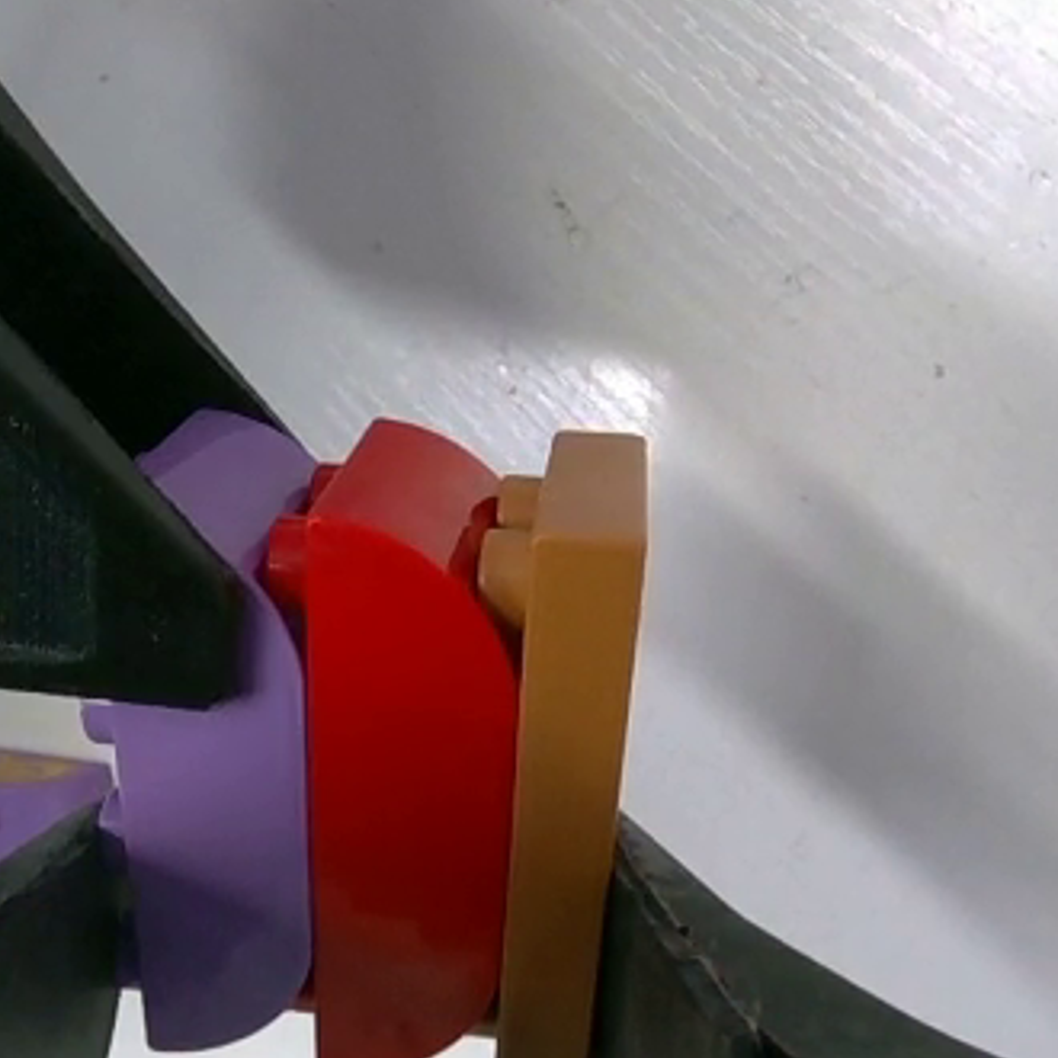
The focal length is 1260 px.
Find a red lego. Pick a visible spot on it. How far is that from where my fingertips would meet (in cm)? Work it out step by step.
Where the fingertips would meet: pixel (352, 829), depth ≈ 14.9 cm
Red lego: pixel (376, 569), depth ≈ 10.8 cm
Ahead = object depth - fingertip depth = 10.8 - 14.9 = -4.1 cm
Right of the fingertips ≈ 0.3 cm
Down from the fingertips ≈ -2.7 cm
Total distance = sqrt(ahead^2 + right^2 + down^2) = sqrt((-4.1)^2 + 0.3^2 + (-2.7)^2) = 4.9 cm
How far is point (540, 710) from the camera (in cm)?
11.1
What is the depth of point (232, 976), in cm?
13.0
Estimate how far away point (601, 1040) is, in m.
0.126
